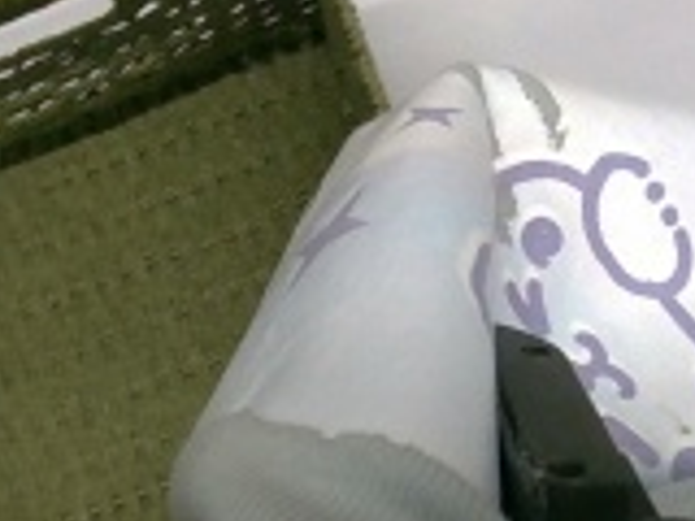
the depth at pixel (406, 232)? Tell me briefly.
Estimated at 11.8cm.
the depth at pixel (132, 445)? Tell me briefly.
Estimated at 42.5cm.
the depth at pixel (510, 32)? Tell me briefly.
Estimated at 46.6cm.
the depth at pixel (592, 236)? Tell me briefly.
Estimated at 17.1cm.
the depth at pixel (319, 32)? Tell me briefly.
Estimated at 46.2cm.
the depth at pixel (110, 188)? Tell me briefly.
Estimated at 45.4cm.
